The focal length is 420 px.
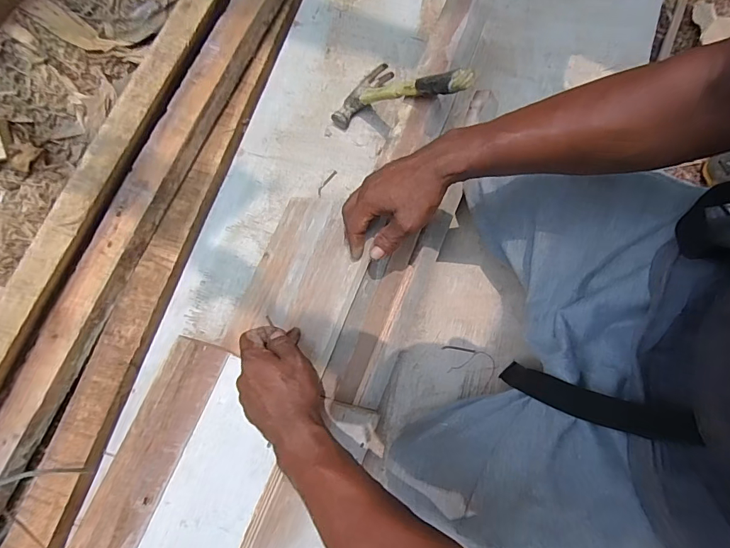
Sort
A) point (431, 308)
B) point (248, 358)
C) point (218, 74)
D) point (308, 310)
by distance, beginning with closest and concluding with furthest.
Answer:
point (248, 358)
point (308, 310)
point (431, 308)
point (218, 74)

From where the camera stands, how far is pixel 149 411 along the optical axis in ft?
1.74

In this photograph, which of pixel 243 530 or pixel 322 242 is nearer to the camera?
pixel 243 530

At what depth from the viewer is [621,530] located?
0.36 metres

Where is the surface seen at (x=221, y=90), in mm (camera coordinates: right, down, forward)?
(-229, -298, 704)

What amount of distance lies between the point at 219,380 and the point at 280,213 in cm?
26.3

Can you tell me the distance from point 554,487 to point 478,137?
0.34 meters

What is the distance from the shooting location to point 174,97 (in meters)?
0.69

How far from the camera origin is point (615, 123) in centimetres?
31.4

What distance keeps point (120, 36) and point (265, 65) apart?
273mm

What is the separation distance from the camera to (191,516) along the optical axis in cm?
49.4

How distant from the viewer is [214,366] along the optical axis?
56.7 centimetres

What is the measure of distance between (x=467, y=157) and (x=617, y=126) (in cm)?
12.3

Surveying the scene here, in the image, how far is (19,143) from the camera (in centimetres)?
73.3

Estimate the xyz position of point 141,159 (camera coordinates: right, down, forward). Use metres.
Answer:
(-0.334, -0.173, 0.672)

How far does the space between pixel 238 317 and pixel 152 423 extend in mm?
162

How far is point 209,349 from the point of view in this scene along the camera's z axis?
0.56m

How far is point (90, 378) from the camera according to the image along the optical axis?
2.119 ft

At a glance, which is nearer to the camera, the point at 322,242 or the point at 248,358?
the point at 248,358

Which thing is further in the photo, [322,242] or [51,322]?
[51,322]

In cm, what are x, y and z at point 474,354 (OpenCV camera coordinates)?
(16.5, 12.1, 60.7)

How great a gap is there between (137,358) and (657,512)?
2.221ft

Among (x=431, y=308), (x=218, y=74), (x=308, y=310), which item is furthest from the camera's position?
(x=218, y=74)
